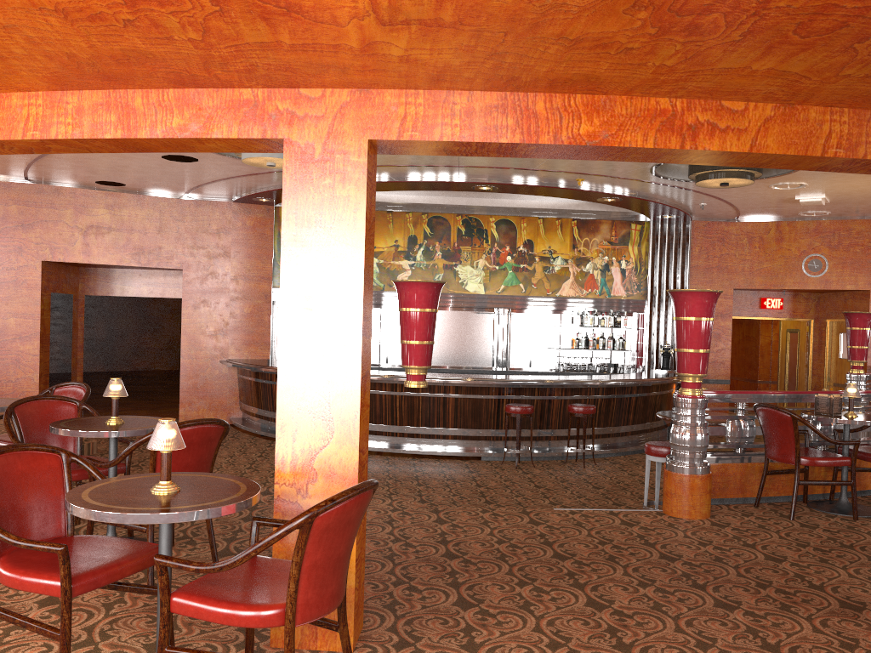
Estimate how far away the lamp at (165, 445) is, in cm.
263.0
